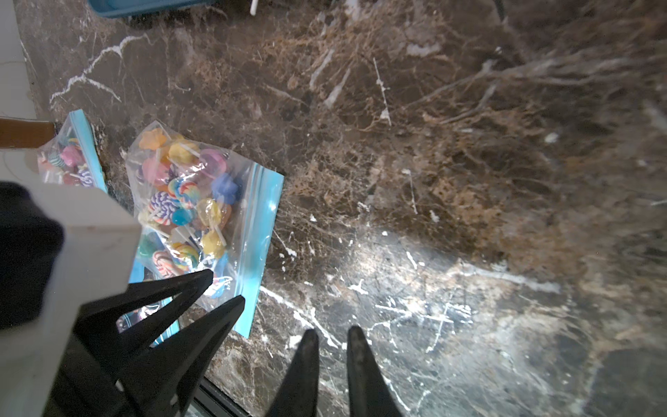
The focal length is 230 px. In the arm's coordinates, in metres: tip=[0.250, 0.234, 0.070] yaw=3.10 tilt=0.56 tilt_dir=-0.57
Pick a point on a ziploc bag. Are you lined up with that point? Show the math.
Ziploc bag: at (205, 194)
Where the gripper would land: (379, 275)
Gap right in the image ≈ -0.146 m
Gap up in the image ≈ 0.040 m
Image right, in the arm's axes = (cos(yaw), sin(yaw)) = (cos(3.10), sin(3.10)) = (-0.999, 0.042)
Image up, in the arm's axes = (-sin(yaw), cos(yaw)) = (-0.042, -0.999)
Move = gap right * image right + gap up * image up = -0.146 * (-0.999, 0.042) + 0.040 * (-0.042, -0.999) = (0.144, -0.046) m
Target = tip + move = (0.250, 0.234) + (0.144, -0.046) = (0.394, 0.188) m
Distance to move = sqrt(0.144^2 + (-0.046)^2) = 0.151 m
Lined up (within 0.02 m)? 0.151 >= 0.02, so no
